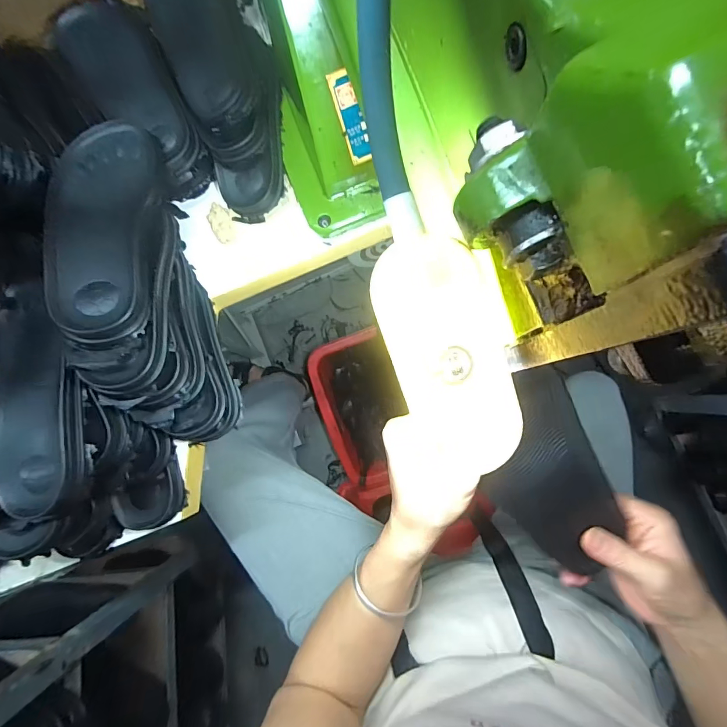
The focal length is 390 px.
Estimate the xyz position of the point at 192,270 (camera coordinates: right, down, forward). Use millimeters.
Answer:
(-180, -98, 414)

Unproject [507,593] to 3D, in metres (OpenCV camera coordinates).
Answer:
(0.146, 0.234, 0.400)

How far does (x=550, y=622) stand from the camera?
1.235ft

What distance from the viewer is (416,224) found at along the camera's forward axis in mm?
107

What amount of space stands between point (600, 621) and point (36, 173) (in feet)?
2.30

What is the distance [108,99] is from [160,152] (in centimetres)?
8.5

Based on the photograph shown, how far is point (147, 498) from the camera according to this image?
0.39 m

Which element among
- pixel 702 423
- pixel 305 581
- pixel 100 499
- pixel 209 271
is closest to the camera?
pixel 100 499

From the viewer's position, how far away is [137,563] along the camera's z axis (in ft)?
3.41

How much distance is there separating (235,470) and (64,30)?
1.834ft

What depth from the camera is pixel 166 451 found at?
14.85 inches

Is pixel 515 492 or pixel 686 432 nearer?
pixel 515 492

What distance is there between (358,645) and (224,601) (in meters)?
0.92

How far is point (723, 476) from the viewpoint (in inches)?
33.86

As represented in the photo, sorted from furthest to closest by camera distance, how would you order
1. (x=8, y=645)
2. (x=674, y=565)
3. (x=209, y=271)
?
(x=8, y=645)
(x=209, y=271)
(x=674, y=565)

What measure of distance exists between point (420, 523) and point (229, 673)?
1.08m

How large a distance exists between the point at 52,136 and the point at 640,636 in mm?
778

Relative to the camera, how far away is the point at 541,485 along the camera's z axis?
301mm

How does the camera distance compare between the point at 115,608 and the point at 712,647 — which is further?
the point at 115,608

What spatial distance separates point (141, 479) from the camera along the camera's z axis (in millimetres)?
356

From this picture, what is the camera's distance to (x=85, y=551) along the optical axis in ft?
1.27

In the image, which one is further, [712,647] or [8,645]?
[8,645]

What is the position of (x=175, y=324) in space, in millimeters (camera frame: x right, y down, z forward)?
(-165, -34, 347)
